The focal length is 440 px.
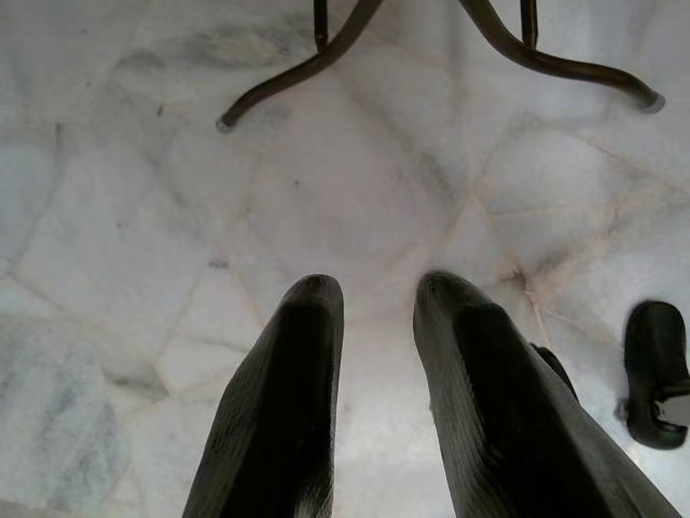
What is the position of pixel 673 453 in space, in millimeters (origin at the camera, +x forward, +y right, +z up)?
(600, 449, -272)

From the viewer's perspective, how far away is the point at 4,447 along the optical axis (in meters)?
0.788

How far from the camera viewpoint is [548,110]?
2.126 ft

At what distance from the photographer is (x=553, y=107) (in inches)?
25.47

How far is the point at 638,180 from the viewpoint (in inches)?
24.53

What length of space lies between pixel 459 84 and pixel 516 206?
0.680ft

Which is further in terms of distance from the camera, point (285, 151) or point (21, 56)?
point (21, 56)

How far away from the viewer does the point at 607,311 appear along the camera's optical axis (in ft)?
2.034

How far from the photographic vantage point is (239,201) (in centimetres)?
72.7

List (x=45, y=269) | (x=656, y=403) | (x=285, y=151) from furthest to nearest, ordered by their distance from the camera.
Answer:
(x=45, y=269) > (x=285, y=151) > (x=656, y=403)

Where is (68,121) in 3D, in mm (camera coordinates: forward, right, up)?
(830, -534, 259)

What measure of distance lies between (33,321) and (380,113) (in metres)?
0.727

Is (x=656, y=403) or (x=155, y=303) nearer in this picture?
(x=656, y=403)

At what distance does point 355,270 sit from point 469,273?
0.173 meters

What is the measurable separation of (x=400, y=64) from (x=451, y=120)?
12.2 centimetres

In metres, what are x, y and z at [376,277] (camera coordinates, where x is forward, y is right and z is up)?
(0.679, 0.044, -0.032)

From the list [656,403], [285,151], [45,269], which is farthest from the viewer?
[45,269]

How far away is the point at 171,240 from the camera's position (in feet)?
2.463

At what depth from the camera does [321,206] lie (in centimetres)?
70.0

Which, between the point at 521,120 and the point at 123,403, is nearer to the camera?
the point at 521,120

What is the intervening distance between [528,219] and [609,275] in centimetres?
13.7

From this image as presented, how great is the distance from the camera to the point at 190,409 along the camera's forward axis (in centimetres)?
72.9

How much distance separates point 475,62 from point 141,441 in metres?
0.829
